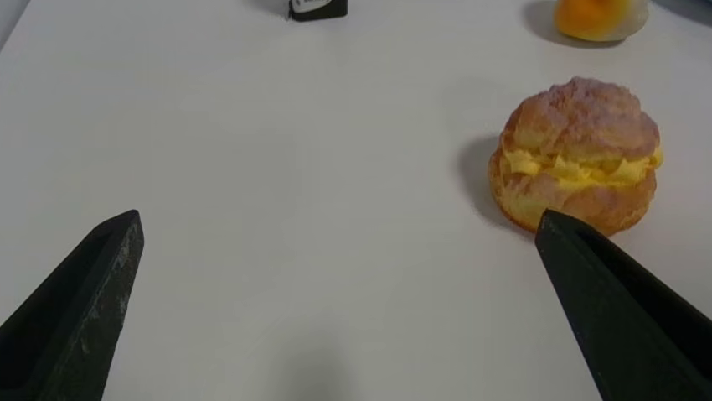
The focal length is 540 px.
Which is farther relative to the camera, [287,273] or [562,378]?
[287,273]

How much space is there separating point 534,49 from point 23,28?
0.40 metres

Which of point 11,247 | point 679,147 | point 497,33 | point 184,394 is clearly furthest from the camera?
point 497,33

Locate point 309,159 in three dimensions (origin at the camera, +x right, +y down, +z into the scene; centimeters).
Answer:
(-2.8, -2.3, 31.8)

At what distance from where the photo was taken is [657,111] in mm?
343

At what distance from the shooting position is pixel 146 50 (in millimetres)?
403

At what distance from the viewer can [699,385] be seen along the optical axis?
7.9 cm

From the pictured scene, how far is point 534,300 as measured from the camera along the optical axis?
25.4 cm

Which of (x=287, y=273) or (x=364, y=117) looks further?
(x=364, y=117)

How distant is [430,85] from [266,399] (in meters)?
0.23

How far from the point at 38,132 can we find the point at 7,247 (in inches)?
3.90

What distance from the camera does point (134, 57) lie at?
398 mm

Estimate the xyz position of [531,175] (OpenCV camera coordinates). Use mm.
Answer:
(81, -11, 264)

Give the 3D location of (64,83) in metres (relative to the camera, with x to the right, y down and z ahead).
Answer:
(-0.212, -0.085, 0.376)

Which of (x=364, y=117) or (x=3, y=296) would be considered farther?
(x=364, y=117)

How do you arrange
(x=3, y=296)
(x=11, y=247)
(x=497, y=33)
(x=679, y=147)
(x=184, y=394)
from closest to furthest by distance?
1. (x=184, y=394)
2. (x=3, y=296)
3. (x=11, y=247)
4. (x=679, y=147)
5. (x=497, y=33)

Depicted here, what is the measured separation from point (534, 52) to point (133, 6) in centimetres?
32.0

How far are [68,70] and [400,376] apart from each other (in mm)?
331

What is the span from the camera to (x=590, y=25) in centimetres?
37.8

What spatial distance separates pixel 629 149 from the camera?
252 millimetres

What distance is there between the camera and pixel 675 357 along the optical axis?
85mm

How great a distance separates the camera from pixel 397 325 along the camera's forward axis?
0.800ft

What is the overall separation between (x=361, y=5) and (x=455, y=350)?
300 millimetres
